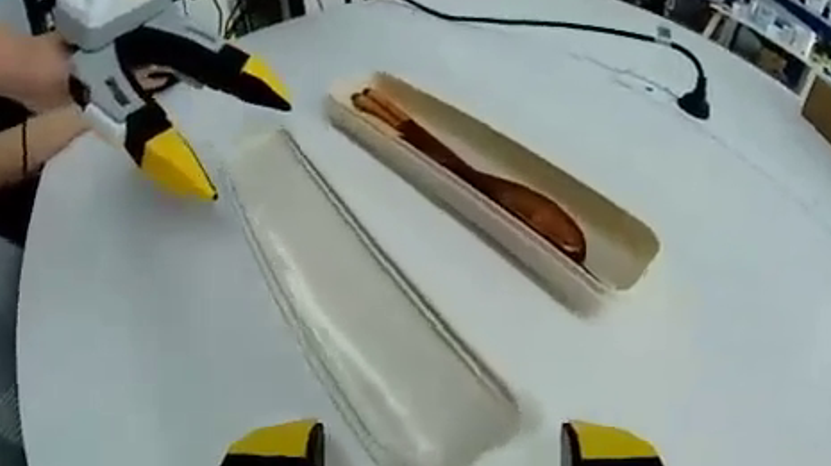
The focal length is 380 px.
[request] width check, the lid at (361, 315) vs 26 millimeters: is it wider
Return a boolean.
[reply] True
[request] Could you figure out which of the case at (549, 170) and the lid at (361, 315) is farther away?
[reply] The case.
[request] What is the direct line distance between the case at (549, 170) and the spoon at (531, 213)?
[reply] 32 millimeters.
